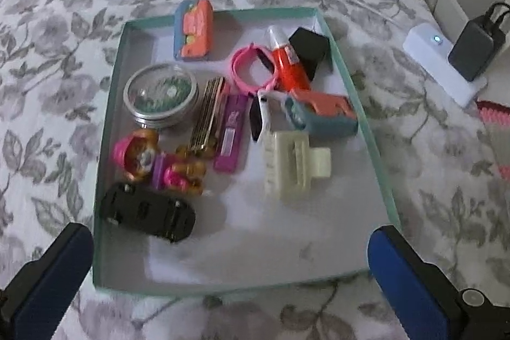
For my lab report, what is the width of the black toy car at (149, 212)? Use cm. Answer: 4 cm or so.
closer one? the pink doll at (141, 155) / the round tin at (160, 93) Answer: The pink doll, by the look of it.
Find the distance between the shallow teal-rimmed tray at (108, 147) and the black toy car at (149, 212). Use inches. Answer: Around 3 in.
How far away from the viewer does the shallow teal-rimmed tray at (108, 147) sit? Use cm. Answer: Roughly 28 cm from the viewpoint.
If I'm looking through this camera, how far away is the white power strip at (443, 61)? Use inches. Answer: I'd estimate 13 in.
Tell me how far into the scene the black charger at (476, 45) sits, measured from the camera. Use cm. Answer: Somewhere near 27 cm.
